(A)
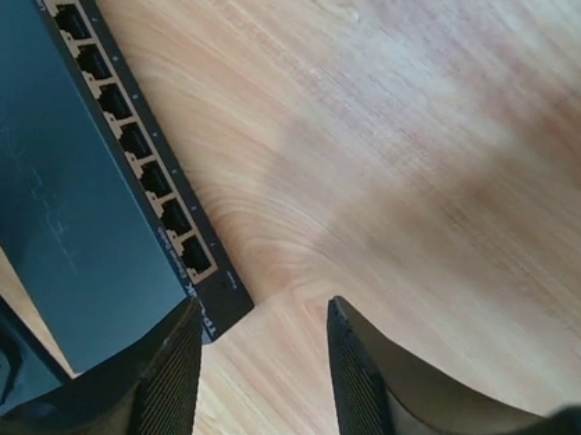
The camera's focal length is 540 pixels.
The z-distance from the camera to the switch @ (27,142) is 8 inches.
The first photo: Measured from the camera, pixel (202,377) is 9 inches away.
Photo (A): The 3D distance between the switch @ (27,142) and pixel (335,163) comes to 5 inches.
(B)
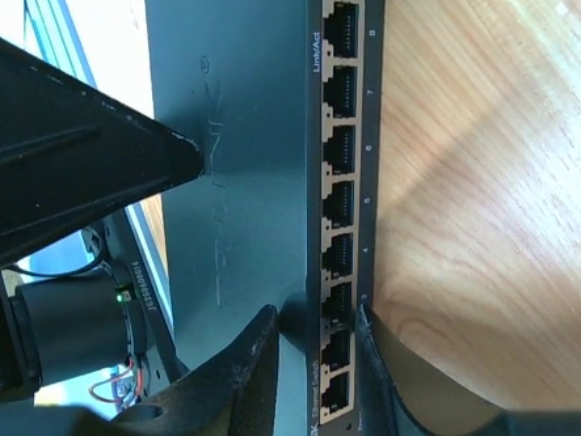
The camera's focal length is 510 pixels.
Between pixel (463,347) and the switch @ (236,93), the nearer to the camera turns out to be pixel (463,347).
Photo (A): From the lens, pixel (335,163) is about 6 inches away.
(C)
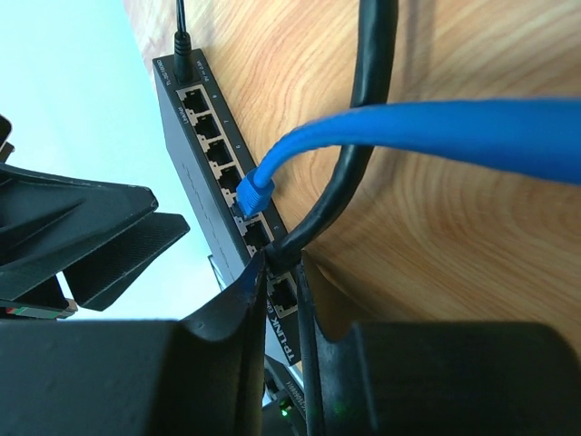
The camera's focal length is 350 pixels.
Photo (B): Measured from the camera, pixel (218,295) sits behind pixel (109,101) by 1 inch.
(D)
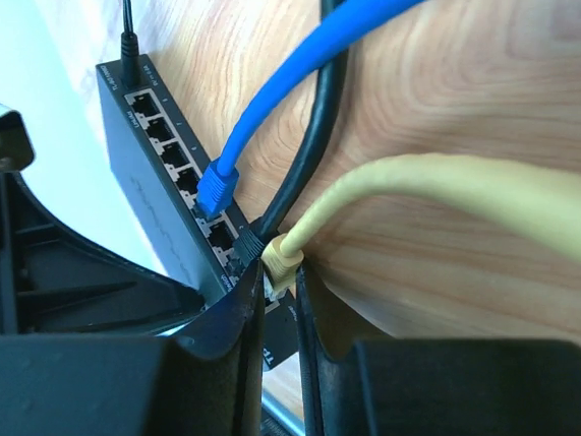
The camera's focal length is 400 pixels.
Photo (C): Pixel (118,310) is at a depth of 20 inches.
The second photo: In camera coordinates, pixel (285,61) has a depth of 5 inches.
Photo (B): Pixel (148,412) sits 3 inches from the camera.
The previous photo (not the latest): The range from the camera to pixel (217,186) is 6 inches.
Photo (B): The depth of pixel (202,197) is 7 inches.
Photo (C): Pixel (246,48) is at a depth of 5 inches.
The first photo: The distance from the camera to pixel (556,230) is 5 inches.
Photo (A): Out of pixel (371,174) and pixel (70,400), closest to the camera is pixel (70,400).
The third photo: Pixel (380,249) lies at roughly 4 inches from the camera.
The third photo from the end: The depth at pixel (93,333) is 12 inches.
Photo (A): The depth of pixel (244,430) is 9 inches.
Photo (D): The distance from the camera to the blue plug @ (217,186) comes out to 6 inches.
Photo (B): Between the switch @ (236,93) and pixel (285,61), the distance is 1 inch.
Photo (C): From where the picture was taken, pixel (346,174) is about 3 inches away.
